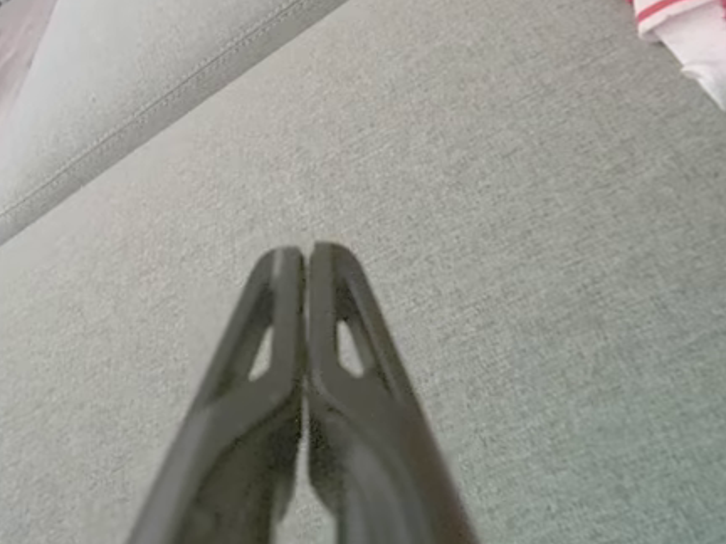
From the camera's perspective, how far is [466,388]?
0.732ft

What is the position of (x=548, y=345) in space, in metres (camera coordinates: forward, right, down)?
(0.217, 0.047, 0.018)

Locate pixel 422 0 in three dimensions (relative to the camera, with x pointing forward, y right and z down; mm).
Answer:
(377, 27, -126)

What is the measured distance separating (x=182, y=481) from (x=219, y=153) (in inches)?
13.05

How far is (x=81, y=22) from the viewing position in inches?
31.93

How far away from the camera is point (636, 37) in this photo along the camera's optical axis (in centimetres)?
26.7

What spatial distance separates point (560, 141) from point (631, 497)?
0.113 m

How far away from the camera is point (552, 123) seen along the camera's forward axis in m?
0.263

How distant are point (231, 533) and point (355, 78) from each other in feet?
1.018

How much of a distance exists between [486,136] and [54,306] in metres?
0.228

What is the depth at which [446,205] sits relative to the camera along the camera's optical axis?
0.878 feet

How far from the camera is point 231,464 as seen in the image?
7.3cm

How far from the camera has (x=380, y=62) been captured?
355 millimetres

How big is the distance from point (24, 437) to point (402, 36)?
0.762ft

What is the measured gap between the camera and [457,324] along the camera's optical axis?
23.7 centimetres

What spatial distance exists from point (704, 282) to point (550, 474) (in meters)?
0.058

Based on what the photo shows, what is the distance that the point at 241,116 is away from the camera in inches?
16.13

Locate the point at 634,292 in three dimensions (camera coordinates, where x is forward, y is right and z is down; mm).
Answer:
(212, 67, 5)
